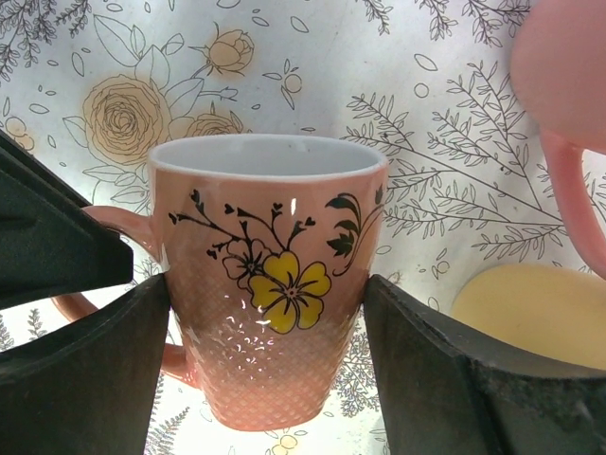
Q1. lateral offset of the patterned mug at pixel 257,232 from the gripper fingers?
A1. left: 0.2 cm

Q2. Depth estimate for the patterned mug at pixel 257,232, please.
A2. 10.7 cm

